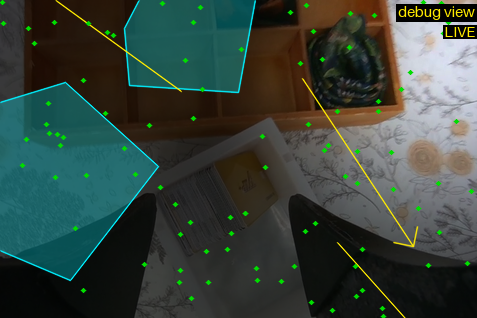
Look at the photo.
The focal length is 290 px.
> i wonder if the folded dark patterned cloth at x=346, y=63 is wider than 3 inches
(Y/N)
N
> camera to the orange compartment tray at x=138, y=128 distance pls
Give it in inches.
approx. 9.9 inches
